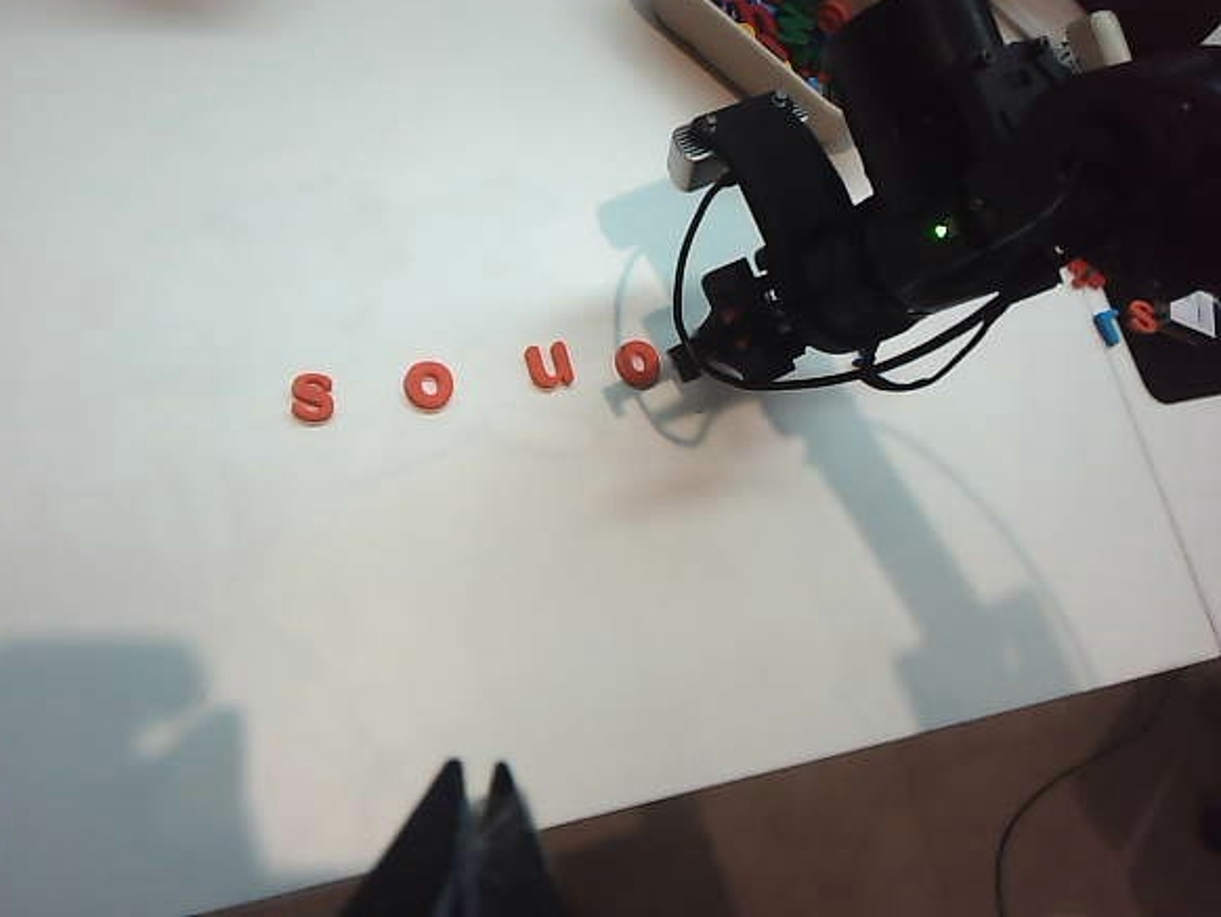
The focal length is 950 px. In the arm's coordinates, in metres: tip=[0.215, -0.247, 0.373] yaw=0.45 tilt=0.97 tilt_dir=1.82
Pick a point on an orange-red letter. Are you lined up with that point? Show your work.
Orange-red letter: pixel (533, 355)
Where the gripper would land if lowered straight down: (306, 839)
Offset right in the image ≈ 0.085 m
Offset up in the image ≈ 0.233 m
Image right, in the arm's axes = (cos(yaw), sin(yaw)) = (cos(0.45), sin(0.45)) = (0.900, 0.435)
Image up, in the arm's axes = (-sin(yaw), cos(yaw)) = (-0.435, 0.900)
Move = offset right * image right + offset up * image up = 0.085 * (0.900, 0.435) + 0.233 * (-0.435, 0.900) = (-0.025, 0.247) m
Goal = tip + move = (0.215, -0.247) + (-0.025, 0.247) = (0.190, 0.000) m
Length of the move = sqrt((-0.025)^2 + 0.247^2) = 0.248 m
Lined up (within 0.02 m)? 0.248 >= 0.02, so no
